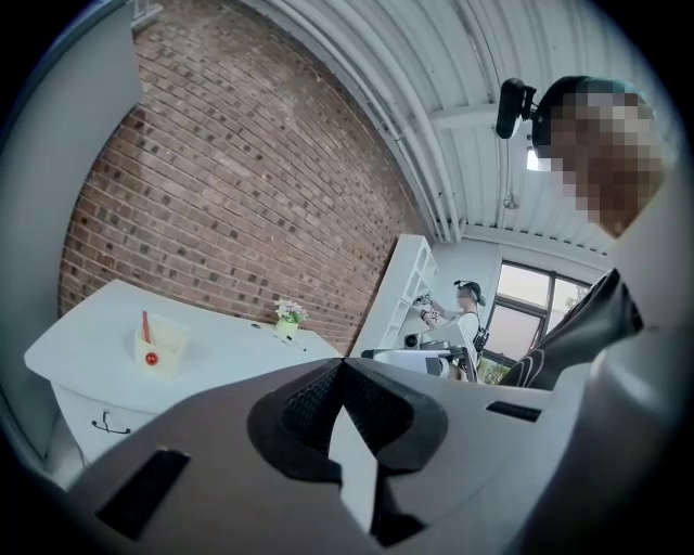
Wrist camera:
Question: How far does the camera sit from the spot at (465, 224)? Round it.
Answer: It's 239 cm away.

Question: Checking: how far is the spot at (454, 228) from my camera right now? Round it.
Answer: The spot at (454, 228) sits about 203 cm away.

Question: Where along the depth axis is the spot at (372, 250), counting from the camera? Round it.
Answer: Looks like 147 cm.

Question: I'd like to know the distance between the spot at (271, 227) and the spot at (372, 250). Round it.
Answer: Just about 91 cm.

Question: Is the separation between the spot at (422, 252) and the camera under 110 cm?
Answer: no

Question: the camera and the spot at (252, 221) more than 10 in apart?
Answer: yes

